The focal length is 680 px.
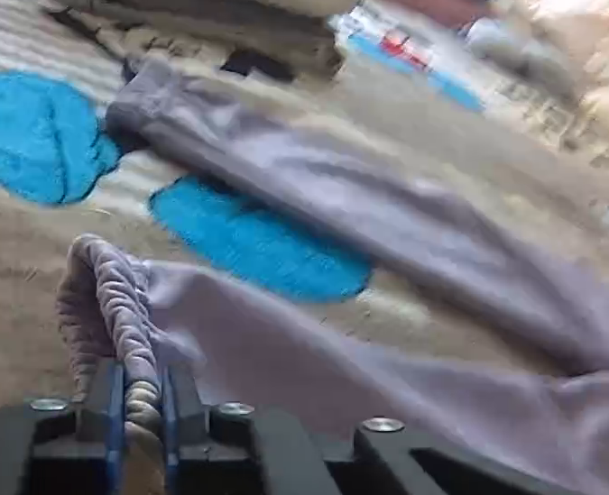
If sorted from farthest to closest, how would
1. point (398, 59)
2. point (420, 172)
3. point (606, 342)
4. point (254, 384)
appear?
point (398, 59) → point (420, 172) → point (606, 342) → point (254, 384)

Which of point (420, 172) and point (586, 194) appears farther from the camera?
point (586, 194)

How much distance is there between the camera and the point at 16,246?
22.5cm

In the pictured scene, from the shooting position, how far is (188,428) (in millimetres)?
105

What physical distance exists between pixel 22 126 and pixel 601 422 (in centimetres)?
31.7

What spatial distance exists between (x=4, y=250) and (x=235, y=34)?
0.36 meters

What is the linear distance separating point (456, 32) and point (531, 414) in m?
1.15

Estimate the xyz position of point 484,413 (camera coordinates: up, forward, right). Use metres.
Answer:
(-0.068, 0.268, 0.077)

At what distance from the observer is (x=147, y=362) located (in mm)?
139

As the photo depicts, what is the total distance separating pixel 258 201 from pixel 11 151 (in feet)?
0.40

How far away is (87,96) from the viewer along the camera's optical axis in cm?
34.9

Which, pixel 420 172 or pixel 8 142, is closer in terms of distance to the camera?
pixel 8 142

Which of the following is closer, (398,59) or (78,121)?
(78,121)

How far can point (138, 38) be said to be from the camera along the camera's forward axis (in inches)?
18.25

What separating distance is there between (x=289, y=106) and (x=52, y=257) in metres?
0.24

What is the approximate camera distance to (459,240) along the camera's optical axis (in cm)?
40.6

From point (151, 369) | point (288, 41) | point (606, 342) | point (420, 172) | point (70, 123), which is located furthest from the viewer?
point (288, 41)

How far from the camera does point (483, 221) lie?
1.411 feet

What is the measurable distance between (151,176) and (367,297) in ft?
0.38

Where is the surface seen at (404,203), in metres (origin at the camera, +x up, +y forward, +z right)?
(0.026, 0.409, 0.062)

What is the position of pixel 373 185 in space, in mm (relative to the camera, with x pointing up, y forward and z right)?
(37, 405, 42)

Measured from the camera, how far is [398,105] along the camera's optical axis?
0.61 m

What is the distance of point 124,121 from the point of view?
0.33 meters
